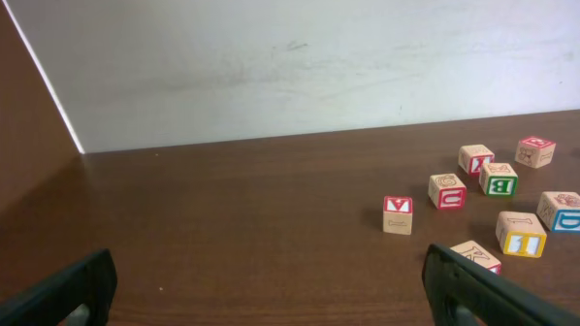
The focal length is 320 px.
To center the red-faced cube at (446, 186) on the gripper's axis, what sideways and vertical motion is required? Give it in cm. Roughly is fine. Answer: The in-plane displacement from the gripper axis to the red-faced cube at (446, 186) amounts to 21 cm right and 13 cm down.
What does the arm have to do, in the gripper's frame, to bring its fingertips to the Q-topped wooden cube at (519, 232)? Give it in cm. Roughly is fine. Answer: The TCP reaches the Q-topped wooden cube at (519, 232) after a tool-frame translation of 24 cm right, 13 cm down and 16 cm forward.
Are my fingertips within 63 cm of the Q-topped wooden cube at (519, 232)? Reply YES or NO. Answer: YES
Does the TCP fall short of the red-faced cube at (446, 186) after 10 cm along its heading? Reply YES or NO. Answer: YES
